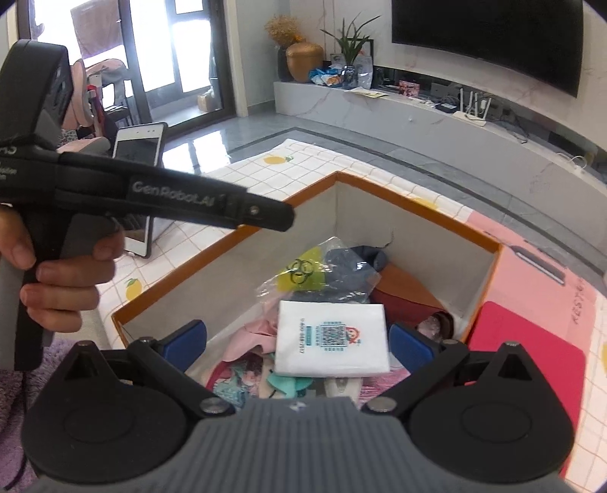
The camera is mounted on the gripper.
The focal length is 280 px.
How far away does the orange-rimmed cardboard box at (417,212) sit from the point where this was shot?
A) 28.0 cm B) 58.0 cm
A)
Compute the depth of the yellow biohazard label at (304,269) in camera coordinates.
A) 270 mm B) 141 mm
A)
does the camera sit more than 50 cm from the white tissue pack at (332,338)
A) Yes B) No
B)
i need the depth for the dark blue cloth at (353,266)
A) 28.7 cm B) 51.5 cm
A)
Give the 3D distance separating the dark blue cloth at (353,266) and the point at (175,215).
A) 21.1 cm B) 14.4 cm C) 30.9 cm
A)
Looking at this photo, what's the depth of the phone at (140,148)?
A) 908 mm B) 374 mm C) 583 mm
B)
